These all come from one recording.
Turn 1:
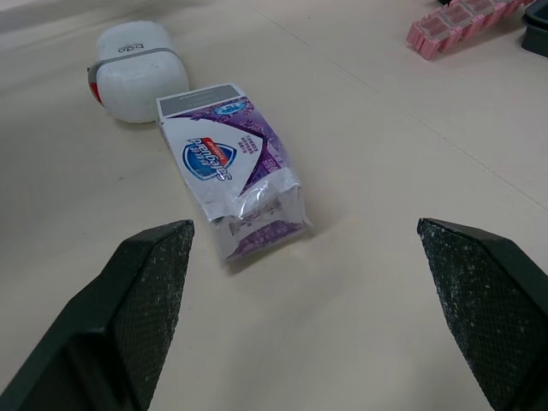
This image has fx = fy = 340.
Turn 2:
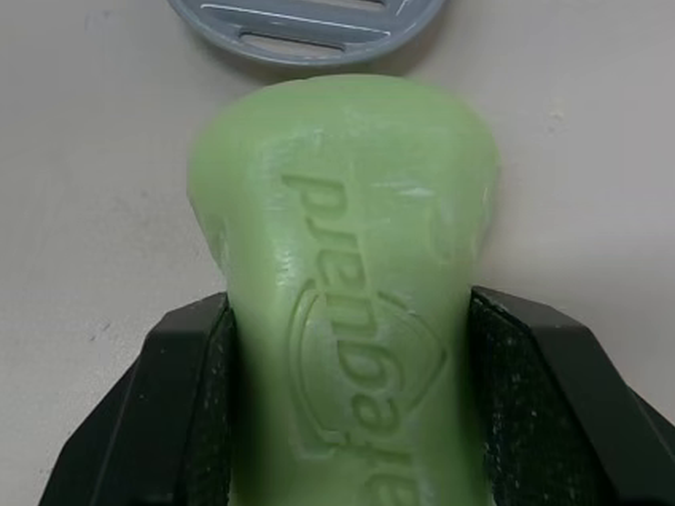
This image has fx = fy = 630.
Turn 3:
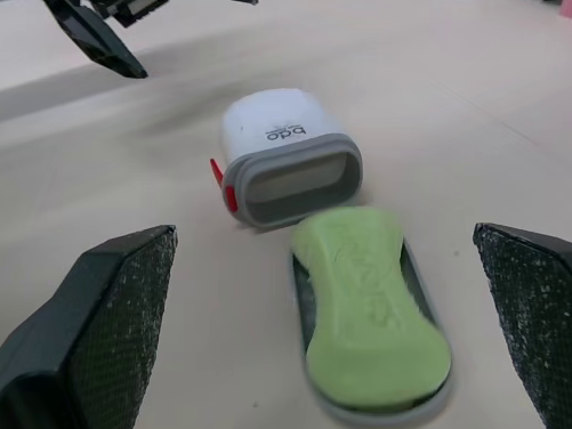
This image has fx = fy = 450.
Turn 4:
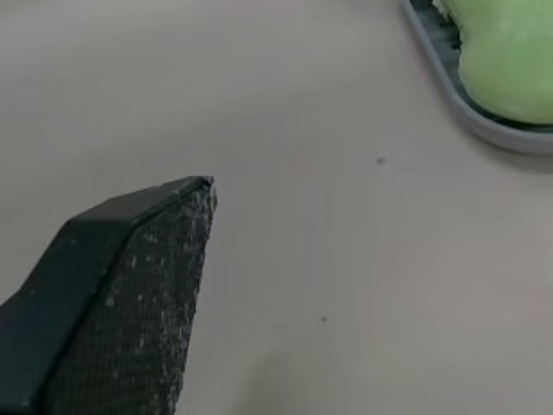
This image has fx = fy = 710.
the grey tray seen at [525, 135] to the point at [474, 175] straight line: 0.6 inches
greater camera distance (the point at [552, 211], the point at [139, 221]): The point at [552, 211]
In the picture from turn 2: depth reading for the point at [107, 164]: 4.5 inches
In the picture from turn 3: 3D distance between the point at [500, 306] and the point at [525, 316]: 0.4 inches
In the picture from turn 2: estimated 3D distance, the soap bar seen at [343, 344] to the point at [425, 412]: 0.6 inches
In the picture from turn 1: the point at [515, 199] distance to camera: 8.1 inches
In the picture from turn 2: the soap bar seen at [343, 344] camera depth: 3.3 inches
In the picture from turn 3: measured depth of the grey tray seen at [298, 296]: 7.5 inches
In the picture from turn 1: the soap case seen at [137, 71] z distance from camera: 9.3 inches
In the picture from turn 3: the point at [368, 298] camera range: 6.4 inches
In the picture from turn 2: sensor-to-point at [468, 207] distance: 3.7 inches
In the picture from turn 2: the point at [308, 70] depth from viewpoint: 4.5 inches
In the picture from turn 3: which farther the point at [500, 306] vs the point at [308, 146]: The point at [308, 146]
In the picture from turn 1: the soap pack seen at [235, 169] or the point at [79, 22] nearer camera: The soap pack seen at [235, 169]
